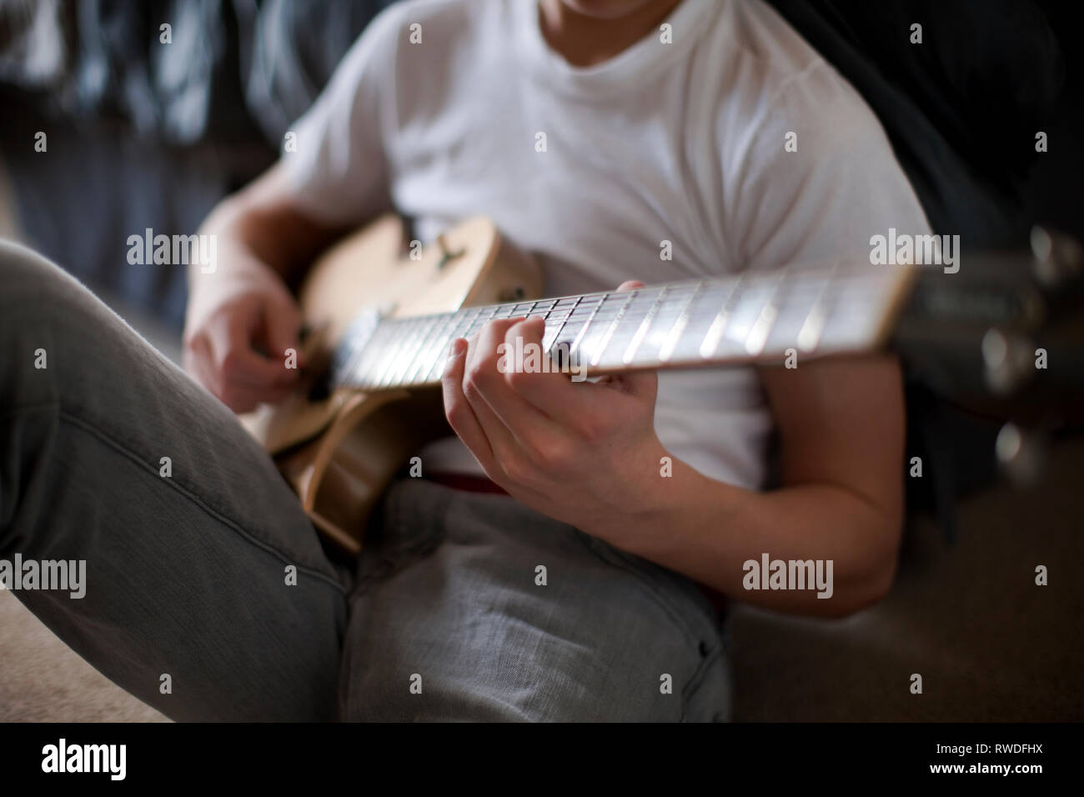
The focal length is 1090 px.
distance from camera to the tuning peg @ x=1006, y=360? 51.0cm
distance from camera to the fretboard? 60.6cm
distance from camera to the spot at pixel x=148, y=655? 67.6cm
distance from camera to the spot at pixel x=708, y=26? 79.4cm
